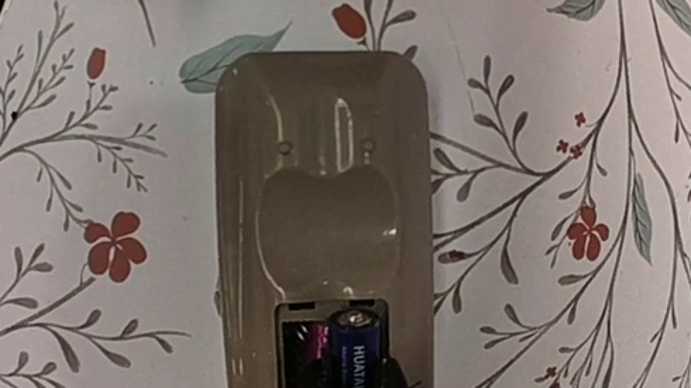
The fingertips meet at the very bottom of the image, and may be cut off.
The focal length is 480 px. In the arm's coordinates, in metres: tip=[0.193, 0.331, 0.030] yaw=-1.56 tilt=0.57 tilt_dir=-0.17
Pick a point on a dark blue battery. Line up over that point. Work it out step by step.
Dark blue battery: at (356, 330)
Where the gripper would land: (354, 377)
Offset right in the picture ≈ 0.000 m
Offset up in the picture ≈ 0.013 m
Picture right, in the arm's axes = (cos(yaw), sin(yaw)) = (cos(-1.56), sin(-1.56)) = (0.011, -1.000)
Picture up, in the arm's axes = (-sin(yaw), cos(yaw)) = (1.000, 0.011)
Move = offset right × picture right + offset up × picture up = 0.000 × (0.011, -1.000) + 0.013 × (1.000, 0.011) = (0.013, 0.000) m
New position = tip + move = (0.193, 0.331) + (0.013, 0.000) = (0.206, 0.331) m
Distance to move = √(0.013² + 0.000²) = 0.013 m
Already lined up (within 0.02 m)? 0.013 < 0.02, so yes
